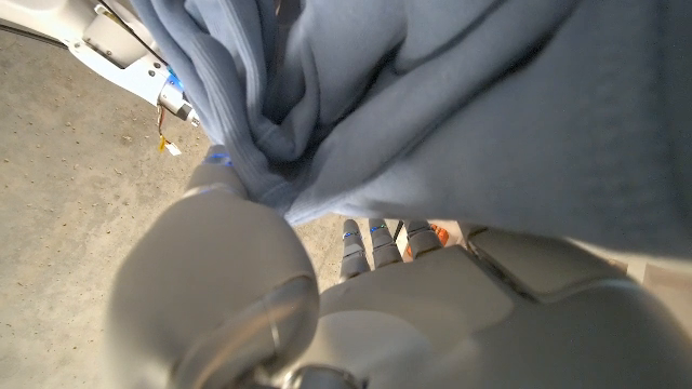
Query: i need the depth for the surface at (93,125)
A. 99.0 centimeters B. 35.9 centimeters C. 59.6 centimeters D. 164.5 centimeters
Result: C. 59.6 centimeters
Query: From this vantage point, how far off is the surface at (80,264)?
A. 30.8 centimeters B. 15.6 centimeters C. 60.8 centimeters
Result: C. 60.8 centimeters
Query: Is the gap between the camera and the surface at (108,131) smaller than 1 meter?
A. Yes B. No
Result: A. Yes
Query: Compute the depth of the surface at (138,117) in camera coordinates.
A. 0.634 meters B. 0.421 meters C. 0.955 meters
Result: A. 0.634 meters
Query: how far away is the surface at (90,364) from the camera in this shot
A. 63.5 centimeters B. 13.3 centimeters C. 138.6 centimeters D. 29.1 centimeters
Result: A. 63.5 centimeters
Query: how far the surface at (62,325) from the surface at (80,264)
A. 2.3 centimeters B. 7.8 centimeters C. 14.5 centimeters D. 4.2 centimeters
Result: C. 14.5 centimeters
